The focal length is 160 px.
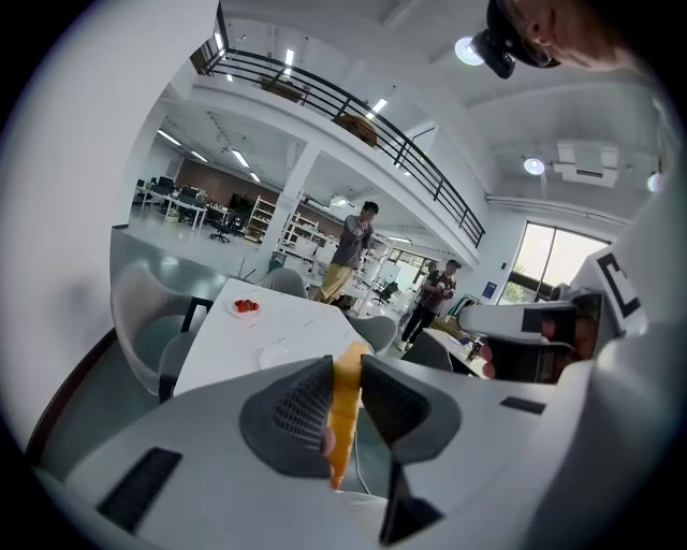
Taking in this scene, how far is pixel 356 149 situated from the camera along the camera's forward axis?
84.50 inches

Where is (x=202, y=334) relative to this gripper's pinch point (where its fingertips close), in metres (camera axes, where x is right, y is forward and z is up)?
(-0.416, 0.252, -0.119)

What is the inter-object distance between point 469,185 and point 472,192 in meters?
0.262

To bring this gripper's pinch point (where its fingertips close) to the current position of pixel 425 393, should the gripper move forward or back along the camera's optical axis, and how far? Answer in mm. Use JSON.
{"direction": "back", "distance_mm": 54}

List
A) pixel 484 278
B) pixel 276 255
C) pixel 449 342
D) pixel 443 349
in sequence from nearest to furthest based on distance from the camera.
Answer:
1. pixel 443 349
2. pixel 449 342
3. pixel 276 255
4. pixel 484 278

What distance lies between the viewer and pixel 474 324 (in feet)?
0.379

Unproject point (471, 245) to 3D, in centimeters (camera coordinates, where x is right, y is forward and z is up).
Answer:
(353.2, 377.4, 81.2)

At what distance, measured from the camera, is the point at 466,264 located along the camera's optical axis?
4303 millimetres

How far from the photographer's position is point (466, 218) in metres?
3.752

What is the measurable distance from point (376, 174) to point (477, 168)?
342.1 centimetres

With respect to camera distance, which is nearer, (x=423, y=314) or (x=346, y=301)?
(x=423, y=314)

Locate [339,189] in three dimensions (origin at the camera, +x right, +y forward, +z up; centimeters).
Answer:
(-11.6, 388.4, 219.6)

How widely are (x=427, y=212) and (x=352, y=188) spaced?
1.786 metres

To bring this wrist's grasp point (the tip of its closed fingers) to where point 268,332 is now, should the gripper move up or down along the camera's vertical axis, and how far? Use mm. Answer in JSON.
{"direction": "down", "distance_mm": 155}

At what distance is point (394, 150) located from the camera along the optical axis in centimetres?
260.0

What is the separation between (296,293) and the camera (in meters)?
1.194

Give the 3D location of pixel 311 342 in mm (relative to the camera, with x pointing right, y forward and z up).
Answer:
(-127, 601, -265)

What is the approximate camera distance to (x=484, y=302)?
3591mm

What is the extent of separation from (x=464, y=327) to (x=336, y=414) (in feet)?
0.425

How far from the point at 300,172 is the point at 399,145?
80.49 inches

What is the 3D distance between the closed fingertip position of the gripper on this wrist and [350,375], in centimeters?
1.9

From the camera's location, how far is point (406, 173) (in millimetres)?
2813

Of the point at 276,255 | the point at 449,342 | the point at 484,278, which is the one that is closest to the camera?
the point at 449,342

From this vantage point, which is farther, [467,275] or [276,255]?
[467,275]

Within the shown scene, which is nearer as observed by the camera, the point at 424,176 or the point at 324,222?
the point at 424,176

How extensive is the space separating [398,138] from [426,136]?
1.168m

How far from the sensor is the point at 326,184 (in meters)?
3.796
